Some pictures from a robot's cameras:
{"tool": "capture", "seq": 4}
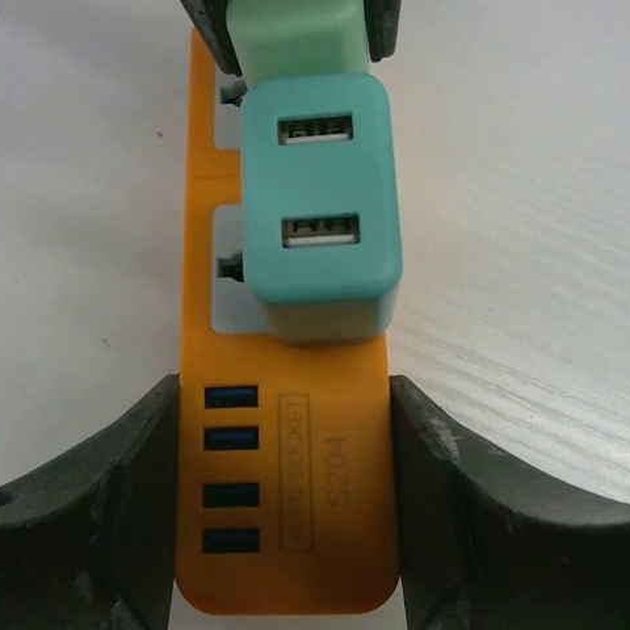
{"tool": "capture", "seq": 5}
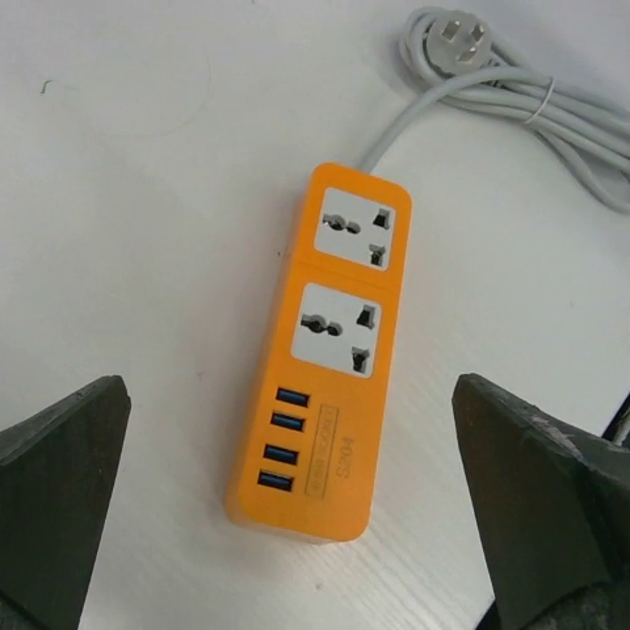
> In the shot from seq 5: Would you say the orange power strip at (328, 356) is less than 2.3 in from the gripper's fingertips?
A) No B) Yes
A)
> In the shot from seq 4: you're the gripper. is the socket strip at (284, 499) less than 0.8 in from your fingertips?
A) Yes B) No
B)
